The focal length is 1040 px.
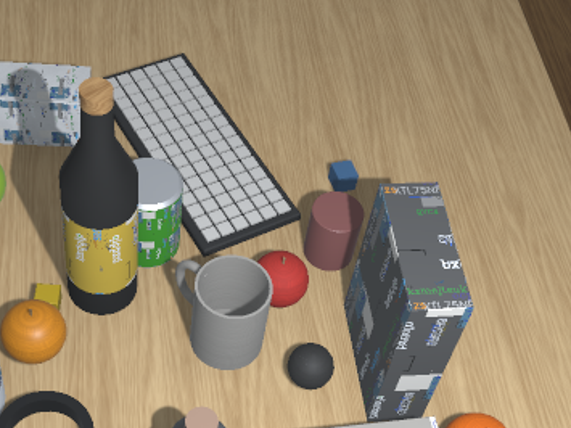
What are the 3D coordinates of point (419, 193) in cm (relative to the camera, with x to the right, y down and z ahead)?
(12.9, -1.9, 101.2)

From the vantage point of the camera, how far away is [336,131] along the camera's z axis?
53.07 inches

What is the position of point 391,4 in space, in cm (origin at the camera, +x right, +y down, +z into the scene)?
(15.2, -30.0, 152.1)

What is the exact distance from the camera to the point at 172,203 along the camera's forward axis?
1.104m

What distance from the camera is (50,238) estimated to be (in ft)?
3.889

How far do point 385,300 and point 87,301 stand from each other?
326 mm

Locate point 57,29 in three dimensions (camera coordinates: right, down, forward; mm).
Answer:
(-304, -245, 1403)

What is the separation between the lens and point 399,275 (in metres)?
0.956

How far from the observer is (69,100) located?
1221mm

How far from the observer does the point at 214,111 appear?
1.319m

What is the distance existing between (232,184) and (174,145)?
0.297 ft

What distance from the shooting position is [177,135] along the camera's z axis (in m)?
1.286

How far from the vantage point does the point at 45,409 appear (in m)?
1.045

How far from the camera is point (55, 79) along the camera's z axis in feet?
4.067
